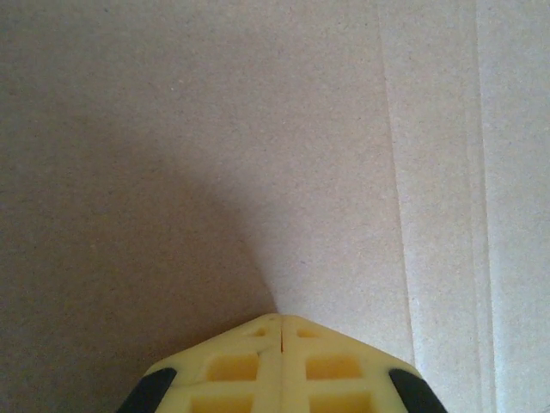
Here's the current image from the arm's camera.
The camera is separated from pixel (392, 161) by 115 mm.
The z-distance from the camera to pixel (433, 238) is 129 mm.
Between pixel (546, 297) and pixel (536, 27), the one lying at greater depth is pixel (546, 297).
Judging by eye, pixel (51, 250) is 72 mm from the camera.
The depth of pixel (392, 206) is 117 mm.
The distance from the camera to pixel (475, 46) is 130 mm.
